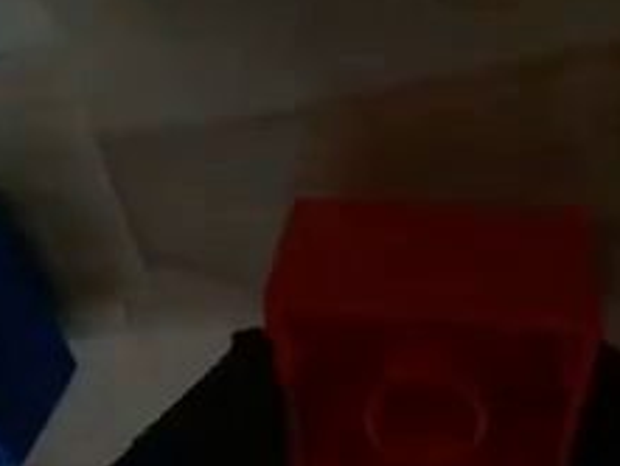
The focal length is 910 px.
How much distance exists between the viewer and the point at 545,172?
9.9cm

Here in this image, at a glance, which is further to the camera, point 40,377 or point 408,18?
point 40,377

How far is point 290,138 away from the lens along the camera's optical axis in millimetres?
103

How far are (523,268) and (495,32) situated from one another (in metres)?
0.02

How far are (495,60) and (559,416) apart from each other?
0.04 meters

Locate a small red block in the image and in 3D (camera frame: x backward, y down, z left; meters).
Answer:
(425, 371), at (-0.090, 0.014, -0.012)

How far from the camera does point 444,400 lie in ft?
0.30

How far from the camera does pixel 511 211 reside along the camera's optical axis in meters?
0.10

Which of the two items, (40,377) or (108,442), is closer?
(40,377)

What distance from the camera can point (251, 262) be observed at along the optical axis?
0.11 metres

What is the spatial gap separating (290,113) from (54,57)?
0.090 ft

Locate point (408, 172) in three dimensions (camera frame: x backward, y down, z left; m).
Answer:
(-0.102, -0.007, -0.011)

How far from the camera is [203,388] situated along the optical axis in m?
0.09

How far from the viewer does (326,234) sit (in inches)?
3.95

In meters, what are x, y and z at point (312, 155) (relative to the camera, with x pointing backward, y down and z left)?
(-0.104, -0.009, 0.000)

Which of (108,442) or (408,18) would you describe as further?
(108,442)

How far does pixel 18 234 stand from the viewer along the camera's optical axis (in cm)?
11.9

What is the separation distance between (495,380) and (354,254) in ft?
0.06
